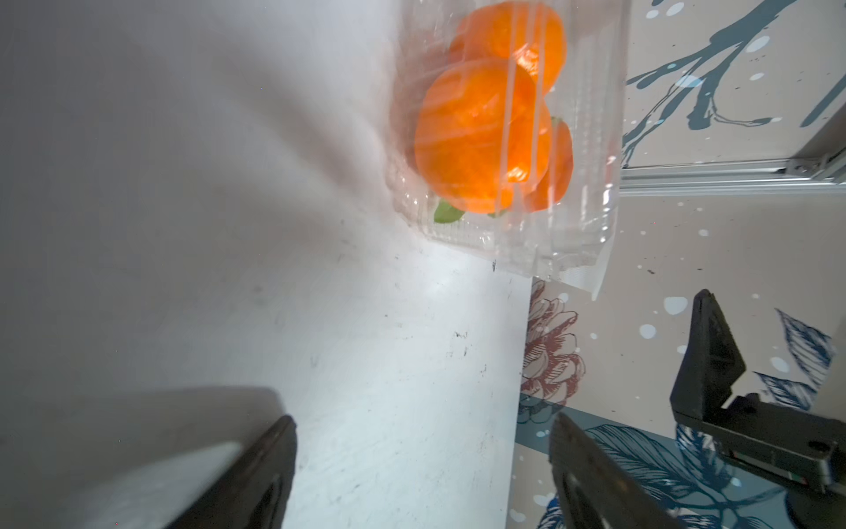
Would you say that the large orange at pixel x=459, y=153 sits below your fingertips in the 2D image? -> no
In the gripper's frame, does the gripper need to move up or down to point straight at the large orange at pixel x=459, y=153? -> up
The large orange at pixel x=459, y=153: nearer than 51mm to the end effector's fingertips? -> no
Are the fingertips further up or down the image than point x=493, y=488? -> up
